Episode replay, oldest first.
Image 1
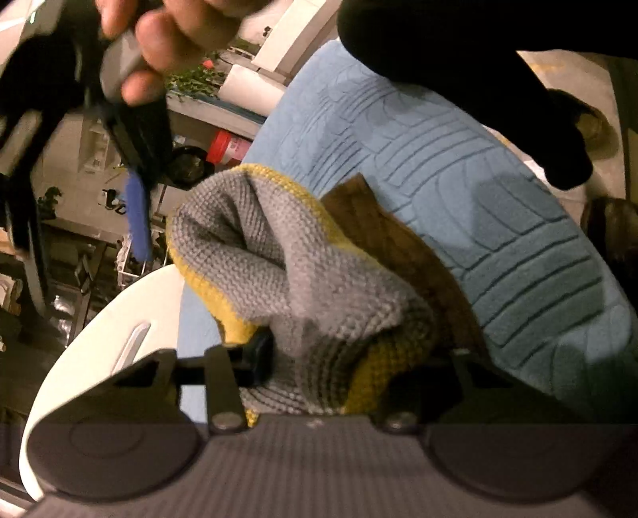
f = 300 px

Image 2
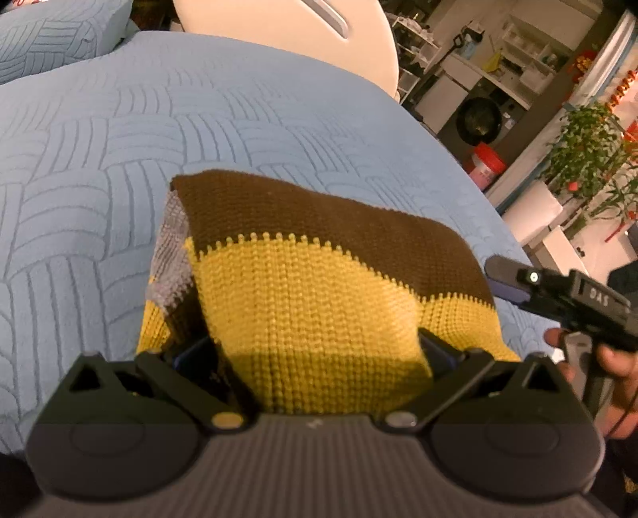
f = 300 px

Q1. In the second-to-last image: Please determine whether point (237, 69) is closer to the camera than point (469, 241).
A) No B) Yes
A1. A

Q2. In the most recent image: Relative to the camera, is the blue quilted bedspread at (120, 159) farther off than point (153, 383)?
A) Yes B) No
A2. A

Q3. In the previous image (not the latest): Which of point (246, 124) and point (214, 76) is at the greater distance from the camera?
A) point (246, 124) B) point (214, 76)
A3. A

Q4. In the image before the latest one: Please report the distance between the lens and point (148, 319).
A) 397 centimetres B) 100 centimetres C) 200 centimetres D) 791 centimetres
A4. B

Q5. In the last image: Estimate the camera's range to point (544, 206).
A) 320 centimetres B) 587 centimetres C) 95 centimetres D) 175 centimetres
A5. D

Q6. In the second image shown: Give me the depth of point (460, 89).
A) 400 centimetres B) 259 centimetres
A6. B

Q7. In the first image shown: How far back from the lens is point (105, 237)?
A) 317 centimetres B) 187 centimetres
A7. A

